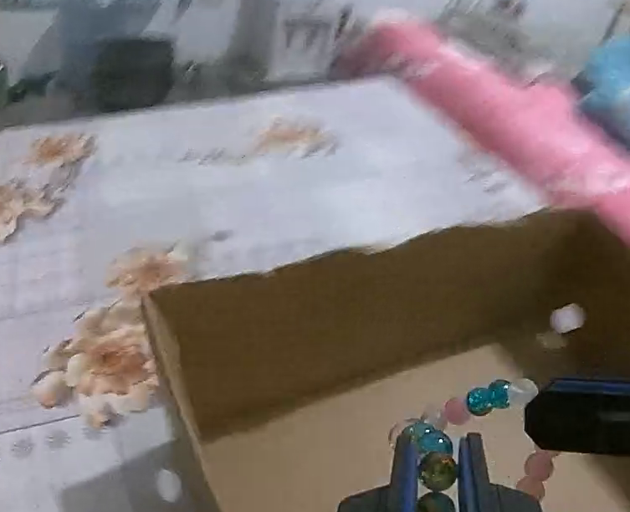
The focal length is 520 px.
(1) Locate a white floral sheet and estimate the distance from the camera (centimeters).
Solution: (x=112, y=184), 48.2 centimetres
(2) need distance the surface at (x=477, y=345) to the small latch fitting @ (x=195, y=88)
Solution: not found
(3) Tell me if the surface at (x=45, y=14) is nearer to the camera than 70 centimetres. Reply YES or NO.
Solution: NO
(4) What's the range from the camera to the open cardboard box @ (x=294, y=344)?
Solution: 26.5 centimetres
